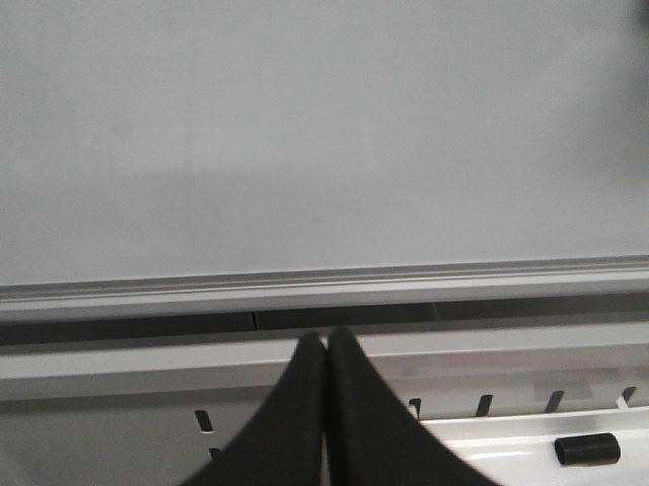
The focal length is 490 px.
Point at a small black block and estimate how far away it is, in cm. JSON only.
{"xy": [585, 449], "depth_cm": 26.0}
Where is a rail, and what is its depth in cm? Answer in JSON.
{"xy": [304, 285], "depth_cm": 23.4}
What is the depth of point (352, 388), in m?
0.086
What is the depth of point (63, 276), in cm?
24.9
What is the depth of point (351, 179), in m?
0.241
